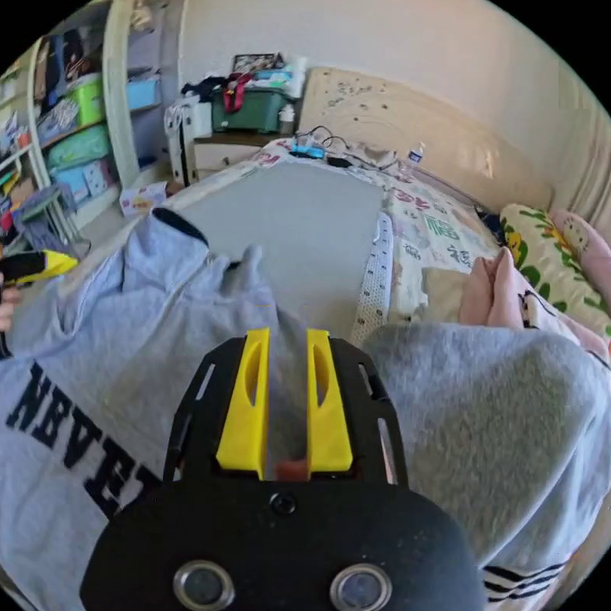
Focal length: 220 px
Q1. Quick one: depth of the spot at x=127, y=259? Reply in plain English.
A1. Roughly 0.335 m.

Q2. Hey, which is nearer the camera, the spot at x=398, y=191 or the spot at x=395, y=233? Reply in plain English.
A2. The spot at x=395, y=233 is the nearer one.

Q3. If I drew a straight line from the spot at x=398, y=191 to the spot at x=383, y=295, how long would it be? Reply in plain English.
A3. About 1.012 m.

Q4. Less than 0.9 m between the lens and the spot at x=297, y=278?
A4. yes

